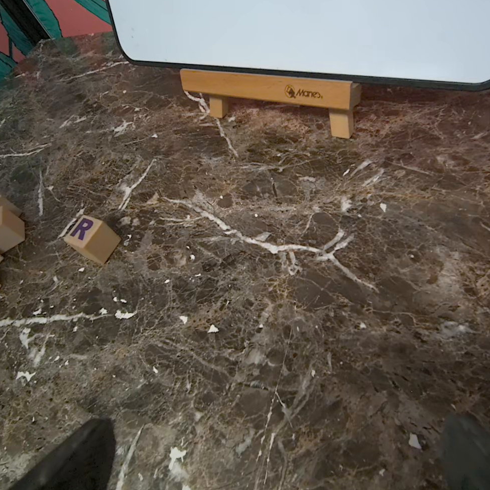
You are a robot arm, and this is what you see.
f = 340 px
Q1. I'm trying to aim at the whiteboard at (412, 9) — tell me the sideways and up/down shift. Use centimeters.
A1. right by 10.2 cm, up by 12.0 cm

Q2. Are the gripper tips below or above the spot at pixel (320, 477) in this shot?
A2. above

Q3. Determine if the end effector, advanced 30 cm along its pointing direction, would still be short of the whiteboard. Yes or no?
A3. no

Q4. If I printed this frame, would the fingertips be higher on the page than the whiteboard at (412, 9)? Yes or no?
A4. no

